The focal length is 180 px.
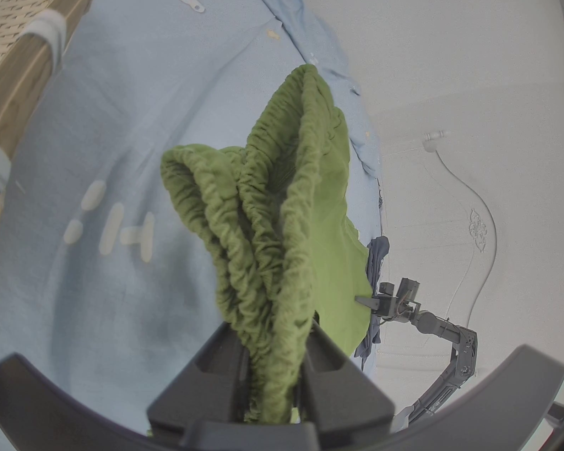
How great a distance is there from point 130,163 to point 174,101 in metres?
0.059

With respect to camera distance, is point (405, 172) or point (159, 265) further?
point (405, 172)

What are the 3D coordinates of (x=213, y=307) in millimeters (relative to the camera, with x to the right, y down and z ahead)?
(-49, 61, 123)

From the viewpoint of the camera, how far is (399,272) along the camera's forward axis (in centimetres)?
87.9

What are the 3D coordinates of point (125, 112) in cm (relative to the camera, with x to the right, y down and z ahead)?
(-9.3, -6.5, 7.4)

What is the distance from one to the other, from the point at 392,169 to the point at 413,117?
2.018 ft

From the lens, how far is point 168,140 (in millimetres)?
100

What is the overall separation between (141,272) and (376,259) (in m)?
0.716

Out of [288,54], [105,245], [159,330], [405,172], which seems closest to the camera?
[105,245]

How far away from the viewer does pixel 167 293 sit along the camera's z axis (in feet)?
0.316

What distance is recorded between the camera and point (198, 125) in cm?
11.9

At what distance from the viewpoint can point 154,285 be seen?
9.0cm

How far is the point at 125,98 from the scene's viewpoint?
0.236ft

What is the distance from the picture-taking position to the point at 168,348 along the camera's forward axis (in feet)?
0.299

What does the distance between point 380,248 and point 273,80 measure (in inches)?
26.63

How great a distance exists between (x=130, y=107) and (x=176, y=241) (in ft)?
0.295

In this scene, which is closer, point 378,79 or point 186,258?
point 186,258

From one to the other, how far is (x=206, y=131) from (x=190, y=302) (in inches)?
4.98

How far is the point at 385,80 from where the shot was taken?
112.2cm

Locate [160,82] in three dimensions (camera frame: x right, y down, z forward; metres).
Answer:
(-0.085, -0.100, 0.089)

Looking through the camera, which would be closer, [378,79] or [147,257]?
[147,257]

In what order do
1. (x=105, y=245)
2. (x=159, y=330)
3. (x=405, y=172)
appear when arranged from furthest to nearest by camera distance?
(x=405, y=172) → (x=159, y=330) → (x=105, y=245)

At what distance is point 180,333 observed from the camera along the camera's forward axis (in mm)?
100
